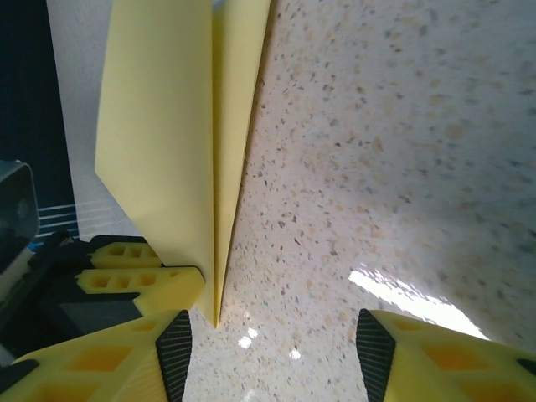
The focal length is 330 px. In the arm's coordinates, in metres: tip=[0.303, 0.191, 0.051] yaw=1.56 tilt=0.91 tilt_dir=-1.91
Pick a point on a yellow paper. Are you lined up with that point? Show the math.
Yellow paper: pixel (153, 159)
Going straight down, the gripper lands at: (366, 282)
Offset right in the picture ~ -0.075 m
Offset up in the picture ~ 0.044 m
Picture right, in the arm's axes = (cos(yaw), sin(yaw)) = (cos(1.56), sin(1.56)) = (0.011, 1.000)
Picture up, in the arm's axes = (-sin(yaw), cos(yaw)) = (-1.000, 0.011)
Move = offset right * picture right + offset up * picture up = -0.075 * (0.011, 1.000) + 0.044 * (-1.000, 0.011) = (-0.045, -0.075) m
Target = tip + move = (0.303, 0.191) + (-0.045, -0.075) = (0.258, 0.116) m
Length of the move = sqrt((-0.045)**2 + (-0.075)**2) = 0.087 m
Lined up (within 0.02 m)? 0.087 >= 0.02, so no
